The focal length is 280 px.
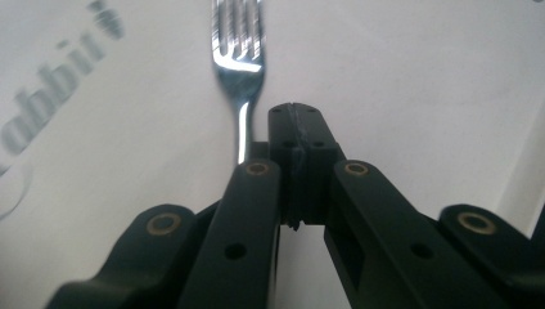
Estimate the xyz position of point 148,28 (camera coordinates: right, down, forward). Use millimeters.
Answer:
(-56, -57, 125)

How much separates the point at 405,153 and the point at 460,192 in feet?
0.119

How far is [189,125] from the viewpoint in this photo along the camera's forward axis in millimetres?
123

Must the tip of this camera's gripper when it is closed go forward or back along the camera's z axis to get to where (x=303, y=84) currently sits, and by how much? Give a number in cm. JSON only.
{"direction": "forward", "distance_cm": 2.5}

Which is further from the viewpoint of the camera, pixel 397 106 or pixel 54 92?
pixel 397 106

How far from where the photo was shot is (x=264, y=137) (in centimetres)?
12.7

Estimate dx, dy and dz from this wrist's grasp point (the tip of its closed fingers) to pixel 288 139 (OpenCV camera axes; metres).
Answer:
(0.000, 0.000, -0.019)

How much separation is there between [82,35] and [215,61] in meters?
0.058

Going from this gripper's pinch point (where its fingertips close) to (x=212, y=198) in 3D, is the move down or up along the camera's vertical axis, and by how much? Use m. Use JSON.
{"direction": "down", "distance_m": 0.024}

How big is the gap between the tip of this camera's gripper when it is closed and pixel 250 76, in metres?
0.041

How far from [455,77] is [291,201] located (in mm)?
122

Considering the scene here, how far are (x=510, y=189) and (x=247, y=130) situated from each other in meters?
0.141

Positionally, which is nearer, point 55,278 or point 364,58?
point 55,278

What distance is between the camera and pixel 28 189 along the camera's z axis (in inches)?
4.38

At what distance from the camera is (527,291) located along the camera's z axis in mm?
48

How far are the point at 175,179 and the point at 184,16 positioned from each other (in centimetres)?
7.5

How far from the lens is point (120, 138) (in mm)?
119

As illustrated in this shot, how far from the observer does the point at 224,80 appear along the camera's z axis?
128 mm

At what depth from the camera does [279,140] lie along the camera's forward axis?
0.089m

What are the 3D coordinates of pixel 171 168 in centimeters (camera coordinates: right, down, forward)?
(-4.4, 0.6, 12.0)

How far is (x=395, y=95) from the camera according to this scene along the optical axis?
0.140 meters

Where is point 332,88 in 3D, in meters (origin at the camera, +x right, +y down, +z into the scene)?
(0.029, -0.032, 0.135)

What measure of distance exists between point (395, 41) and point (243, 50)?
7.9cm

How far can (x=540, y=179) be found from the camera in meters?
0.145
